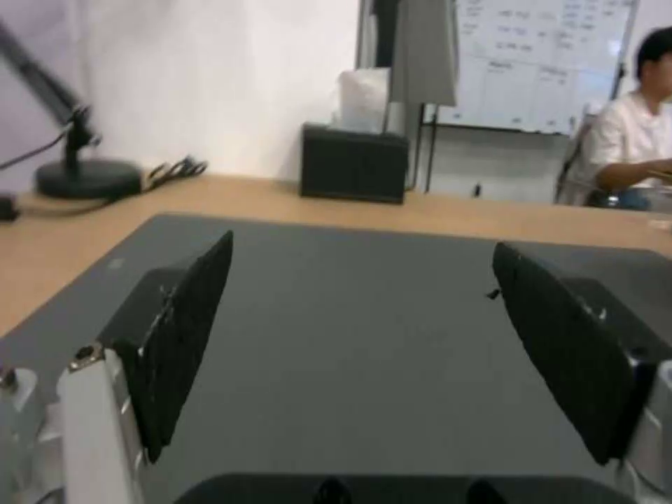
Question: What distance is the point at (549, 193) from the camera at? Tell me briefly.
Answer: 312.9 cm.

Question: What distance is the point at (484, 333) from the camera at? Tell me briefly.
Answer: 31.3 cm.

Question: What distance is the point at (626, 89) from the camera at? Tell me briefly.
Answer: 268.1 cm.

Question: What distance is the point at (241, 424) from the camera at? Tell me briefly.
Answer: 20.6 cm.

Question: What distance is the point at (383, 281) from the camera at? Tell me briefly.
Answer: 37.6 cm.

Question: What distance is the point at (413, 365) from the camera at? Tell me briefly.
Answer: 26.6 cm.

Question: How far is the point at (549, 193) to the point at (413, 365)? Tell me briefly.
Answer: 348.5 cm

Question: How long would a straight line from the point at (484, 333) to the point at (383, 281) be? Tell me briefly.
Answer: It's about 11.1 cm.

